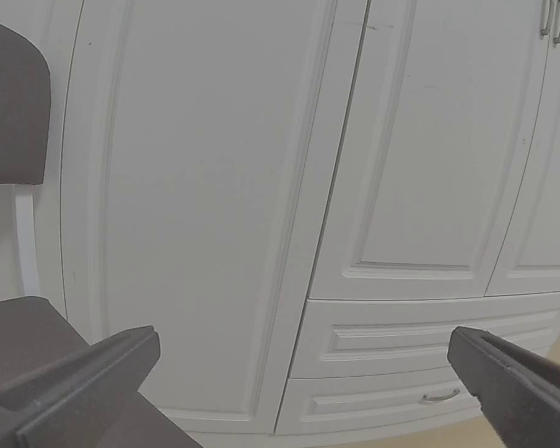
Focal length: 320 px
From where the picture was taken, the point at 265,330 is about 552 mm away.
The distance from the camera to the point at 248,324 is 543 mm.
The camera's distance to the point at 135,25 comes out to 359 mm.
